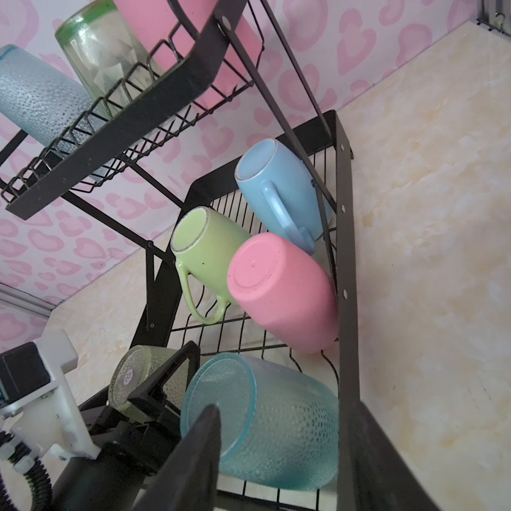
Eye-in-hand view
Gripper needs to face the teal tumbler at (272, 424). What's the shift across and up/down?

left: 0.005 meters, down: 0.068 meters

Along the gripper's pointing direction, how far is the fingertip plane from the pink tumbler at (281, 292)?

0.119 meters

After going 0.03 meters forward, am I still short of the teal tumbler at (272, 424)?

yep

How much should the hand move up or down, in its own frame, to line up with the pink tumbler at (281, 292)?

down: 0.031 meters

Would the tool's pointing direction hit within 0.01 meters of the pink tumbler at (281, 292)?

nope

